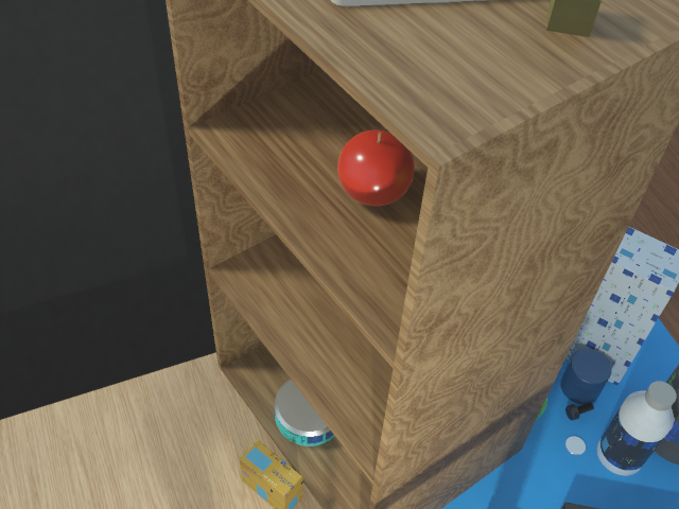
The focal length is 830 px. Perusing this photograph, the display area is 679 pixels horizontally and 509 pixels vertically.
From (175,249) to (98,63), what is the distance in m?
0.39

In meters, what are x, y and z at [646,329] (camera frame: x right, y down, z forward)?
(0.364, 0.089, 0.985)

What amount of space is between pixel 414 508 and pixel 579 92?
55.7 cm

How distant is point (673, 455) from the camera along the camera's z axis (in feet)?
3.29

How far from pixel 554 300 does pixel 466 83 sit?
0.943ft

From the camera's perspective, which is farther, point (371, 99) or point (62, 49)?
point (62, 49)

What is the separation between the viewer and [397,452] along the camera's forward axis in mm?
721

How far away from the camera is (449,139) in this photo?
447 mm

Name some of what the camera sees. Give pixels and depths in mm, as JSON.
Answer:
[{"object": "bottle", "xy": [638, 428], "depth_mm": 928}, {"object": "box", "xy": [271, 477], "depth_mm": 922}, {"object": "cylinder", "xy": [586, 376], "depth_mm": 1029}, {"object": "bolt", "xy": [577, 410], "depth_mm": 1040}]

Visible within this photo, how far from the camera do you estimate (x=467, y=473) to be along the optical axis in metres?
0.93

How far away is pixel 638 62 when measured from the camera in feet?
1.62

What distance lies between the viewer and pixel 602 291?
3.232 ft

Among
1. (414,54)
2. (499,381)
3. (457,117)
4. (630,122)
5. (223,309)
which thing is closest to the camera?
(457,117)

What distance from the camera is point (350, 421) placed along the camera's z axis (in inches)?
31.51

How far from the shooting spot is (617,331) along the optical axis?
3.332ft

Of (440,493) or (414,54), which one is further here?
(440,493)

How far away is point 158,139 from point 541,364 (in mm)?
618

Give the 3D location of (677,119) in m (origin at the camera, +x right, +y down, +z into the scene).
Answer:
(0.242, -0.097, 0.596)
